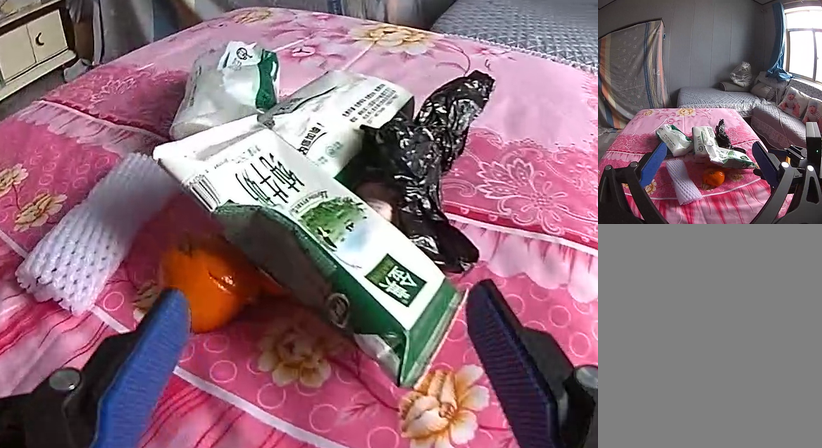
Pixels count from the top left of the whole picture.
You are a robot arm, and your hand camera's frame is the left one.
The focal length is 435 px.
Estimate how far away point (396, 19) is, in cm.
148.7
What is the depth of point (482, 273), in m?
0.248
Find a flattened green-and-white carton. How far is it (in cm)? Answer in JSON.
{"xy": [327, 249], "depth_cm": 20.4}
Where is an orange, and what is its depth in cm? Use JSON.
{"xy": [208, 284], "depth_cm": 21.8}
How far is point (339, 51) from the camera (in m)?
0.557
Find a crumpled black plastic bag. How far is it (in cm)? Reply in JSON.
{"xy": [426, 157], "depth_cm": 27.7}
